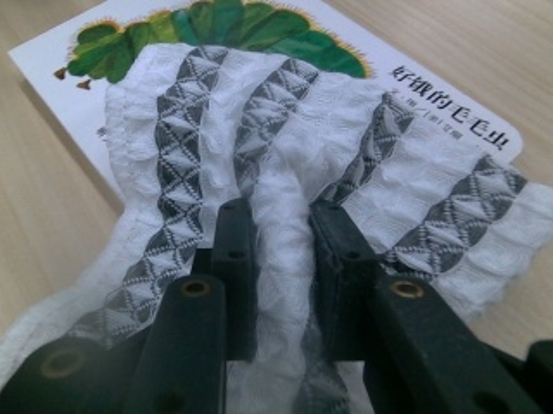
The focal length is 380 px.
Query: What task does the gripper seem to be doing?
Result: Gripping or moving a cloth
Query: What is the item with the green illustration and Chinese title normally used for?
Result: It is normally used for reading a story, often to children.
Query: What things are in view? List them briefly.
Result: Cloth, picture book, black gripper, wooden surface
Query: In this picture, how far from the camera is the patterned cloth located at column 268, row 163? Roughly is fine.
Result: ~4 inches
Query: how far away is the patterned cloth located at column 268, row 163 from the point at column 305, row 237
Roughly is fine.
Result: ~1 inch
